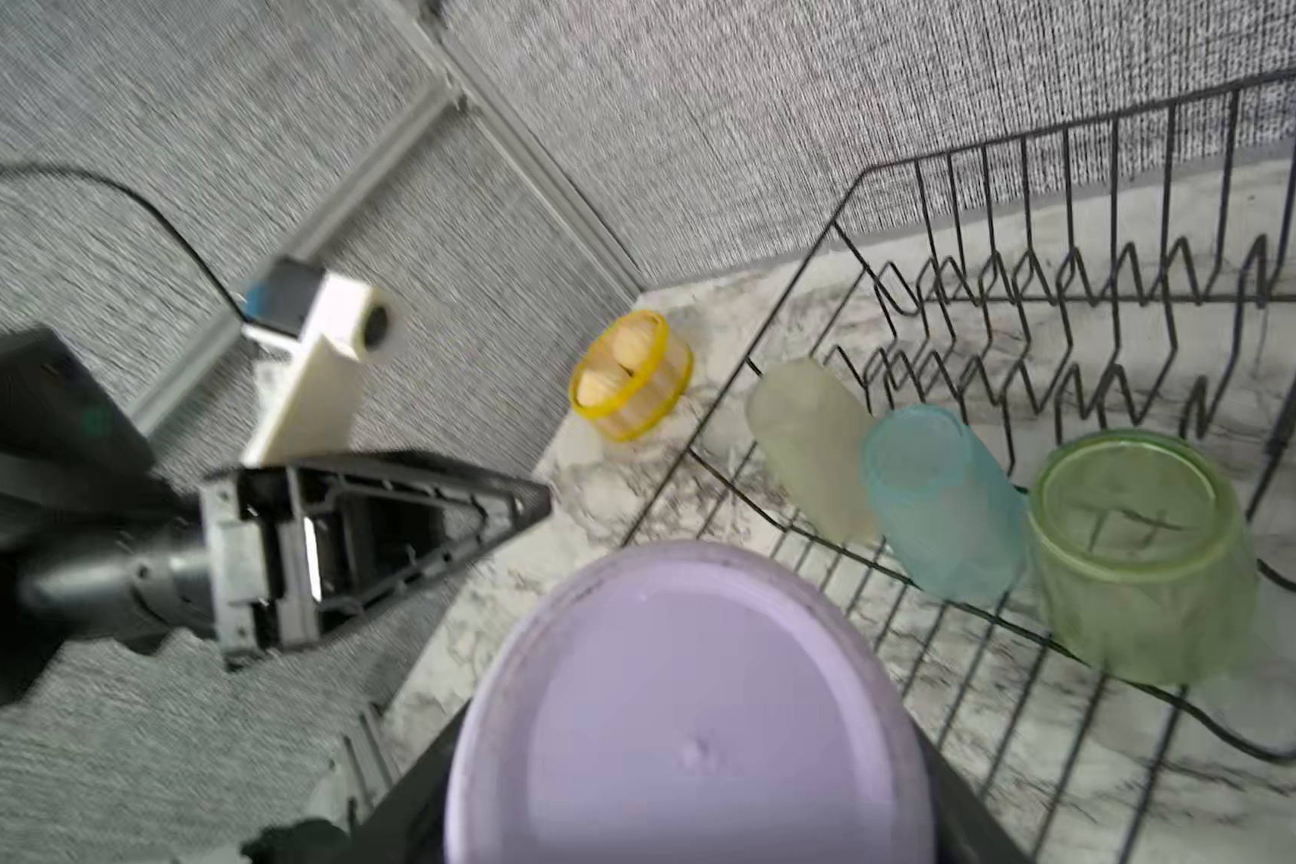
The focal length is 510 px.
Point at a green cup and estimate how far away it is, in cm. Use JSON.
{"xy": [1143, 538], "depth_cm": 19.0}
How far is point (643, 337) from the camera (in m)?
0.659
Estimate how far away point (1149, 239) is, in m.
0.374
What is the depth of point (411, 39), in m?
0.679
